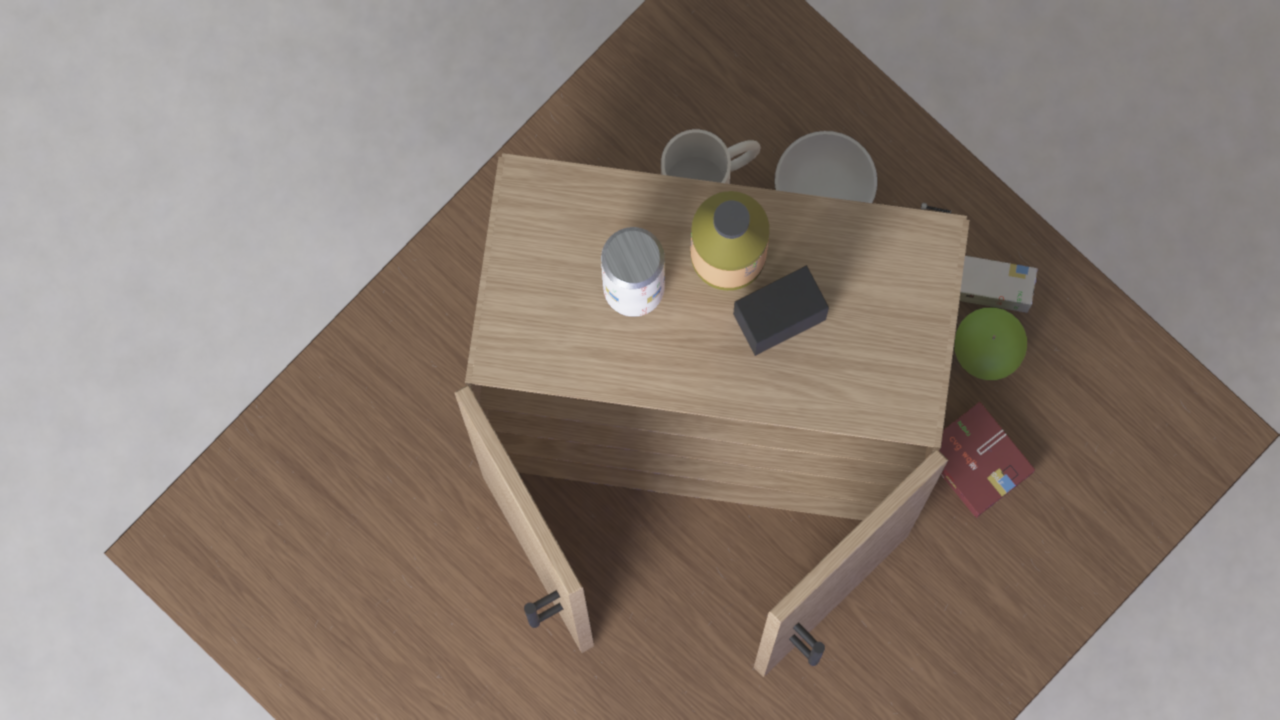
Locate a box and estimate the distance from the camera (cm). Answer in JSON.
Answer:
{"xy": [780, 310], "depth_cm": 320.3}

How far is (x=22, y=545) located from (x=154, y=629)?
19.9 centimetres

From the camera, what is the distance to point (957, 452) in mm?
3766

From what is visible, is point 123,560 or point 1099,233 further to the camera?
point 1099,233

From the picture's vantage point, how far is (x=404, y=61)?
4825mm

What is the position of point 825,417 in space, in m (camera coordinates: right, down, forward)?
(0.160, 0.050, 3.251)

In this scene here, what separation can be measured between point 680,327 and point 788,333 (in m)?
0.099

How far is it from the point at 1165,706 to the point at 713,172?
47.05 inches

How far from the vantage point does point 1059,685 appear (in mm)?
4685

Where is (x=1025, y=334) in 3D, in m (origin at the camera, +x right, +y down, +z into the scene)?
(0.387, -0.026, 3.772)

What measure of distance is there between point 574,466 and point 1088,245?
1.204 m

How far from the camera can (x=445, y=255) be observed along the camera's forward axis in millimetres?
3831

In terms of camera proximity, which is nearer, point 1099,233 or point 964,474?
point 964,474

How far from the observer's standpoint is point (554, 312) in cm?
326.8

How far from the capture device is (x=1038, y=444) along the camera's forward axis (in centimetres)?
379.5

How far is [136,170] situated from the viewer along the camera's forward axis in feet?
15.756

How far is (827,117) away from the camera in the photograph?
12.641 feet
